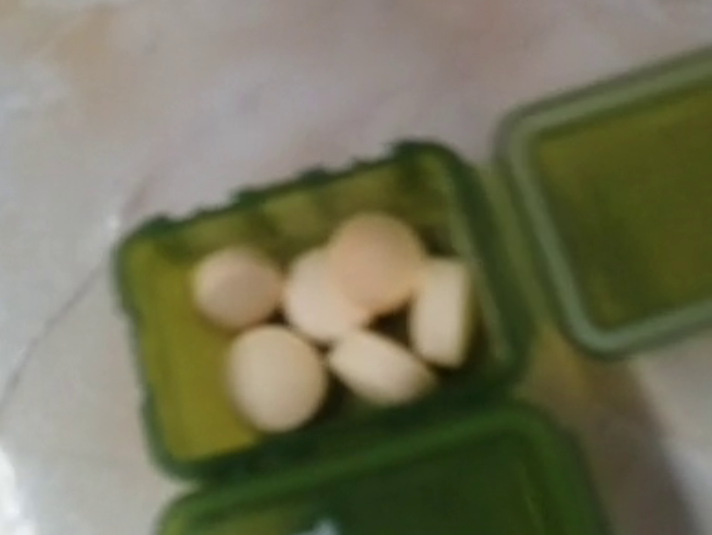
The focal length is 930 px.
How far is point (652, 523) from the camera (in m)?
0.102
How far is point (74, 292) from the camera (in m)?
0.119
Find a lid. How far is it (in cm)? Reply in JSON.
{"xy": [469, 513], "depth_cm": 8.1}
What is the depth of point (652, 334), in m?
0.091
